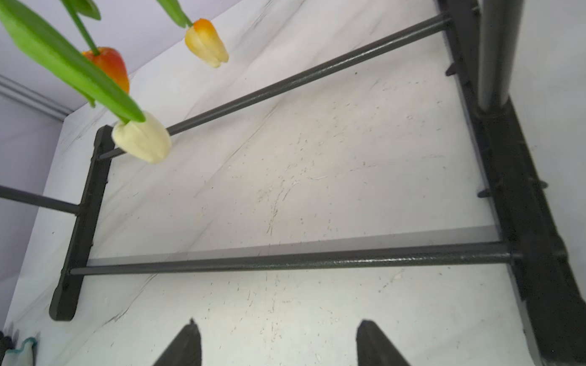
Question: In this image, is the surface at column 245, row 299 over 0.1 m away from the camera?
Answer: Yes.

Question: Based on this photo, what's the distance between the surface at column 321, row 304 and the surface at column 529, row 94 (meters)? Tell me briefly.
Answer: About 0.223 m, straight-line.

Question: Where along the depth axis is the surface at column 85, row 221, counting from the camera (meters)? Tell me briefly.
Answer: Around 0.455 m.

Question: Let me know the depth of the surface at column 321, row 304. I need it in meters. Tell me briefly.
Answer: 0.250 m or so.

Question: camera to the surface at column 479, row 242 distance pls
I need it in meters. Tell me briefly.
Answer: 0.195 m from the camera.

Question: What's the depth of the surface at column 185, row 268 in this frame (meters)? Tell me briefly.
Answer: 0.315 m.

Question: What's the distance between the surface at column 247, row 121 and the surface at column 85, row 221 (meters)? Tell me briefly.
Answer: Around 0.334 m, point to point.

